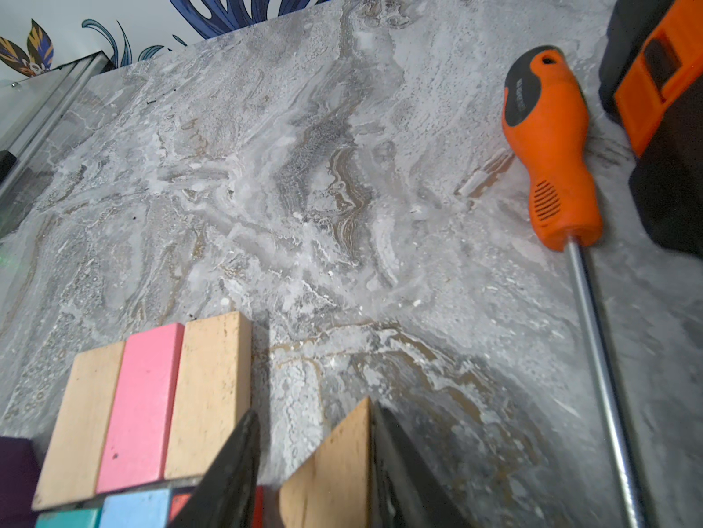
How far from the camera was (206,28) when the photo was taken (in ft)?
1.23

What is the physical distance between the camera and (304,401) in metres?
0.12

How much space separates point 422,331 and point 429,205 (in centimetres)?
6.6

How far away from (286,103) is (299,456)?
0.746ft

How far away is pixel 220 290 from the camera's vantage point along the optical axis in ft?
0.51

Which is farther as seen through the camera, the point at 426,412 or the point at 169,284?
the point at 169,284

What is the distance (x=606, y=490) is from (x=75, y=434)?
0.640 feet

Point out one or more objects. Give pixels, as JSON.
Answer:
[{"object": "wedge", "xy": [334, 466]}]

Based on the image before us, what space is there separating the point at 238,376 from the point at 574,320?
0.14 meters

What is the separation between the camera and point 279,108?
232 millimetres

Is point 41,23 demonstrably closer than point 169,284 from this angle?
No

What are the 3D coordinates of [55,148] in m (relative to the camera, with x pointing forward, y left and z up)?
(0.267, 0.305, 0.111)

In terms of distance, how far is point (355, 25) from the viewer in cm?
28.0

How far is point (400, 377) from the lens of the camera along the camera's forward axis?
4.85 inches

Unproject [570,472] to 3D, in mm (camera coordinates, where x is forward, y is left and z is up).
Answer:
(104, -69, -62)

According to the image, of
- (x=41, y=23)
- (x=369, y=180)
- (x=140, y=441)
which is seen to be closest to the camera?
(x=140, y=441)

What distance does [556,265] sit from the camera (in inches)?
5.47

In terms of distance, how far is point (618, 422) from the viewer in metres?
0.11
